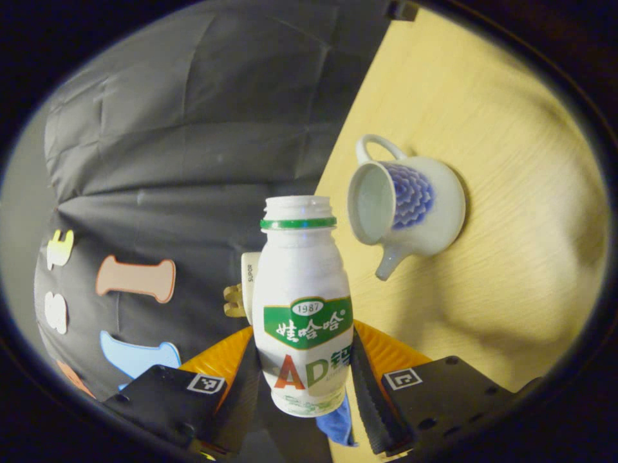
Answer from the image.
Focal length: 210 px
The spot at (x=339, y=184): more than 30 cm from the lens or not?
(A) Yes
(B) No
(A)
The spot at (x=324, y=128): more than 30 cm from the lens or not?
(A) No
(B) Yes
(B)
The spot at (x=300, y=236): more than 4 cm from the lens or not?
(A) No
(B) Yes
(B)
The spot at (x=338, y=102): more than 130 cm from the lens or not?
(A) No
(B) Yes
(A)
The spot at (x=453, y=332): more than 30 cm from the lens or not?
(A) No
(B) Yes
(A)
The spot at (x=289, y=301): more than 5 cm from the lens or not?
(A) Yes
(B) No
(A)
